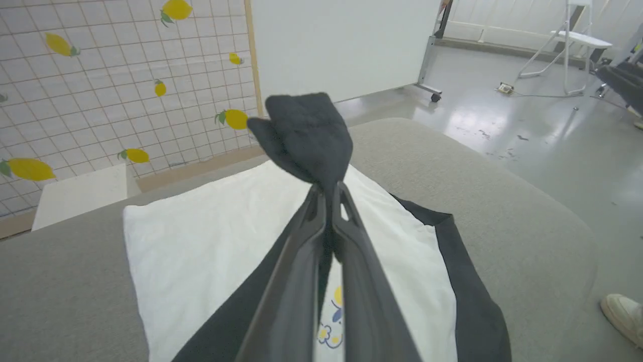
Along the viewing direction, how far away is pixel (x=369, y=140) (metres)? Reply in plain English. Maybe 0.55 metres.
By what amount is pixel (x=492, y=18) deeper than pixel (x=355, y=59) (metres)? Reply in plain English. Pixel (x=492, y=18) sits 1.34 metres further back.
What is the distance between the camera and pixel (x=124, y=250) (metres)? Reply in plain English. Approximately 0.30 metres.
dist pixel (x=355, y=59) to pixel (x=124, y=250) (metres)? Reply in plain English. Roughly 1.25 metres.
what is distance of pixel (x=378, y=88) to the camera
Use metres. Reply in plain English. Close to 1.48 metres.
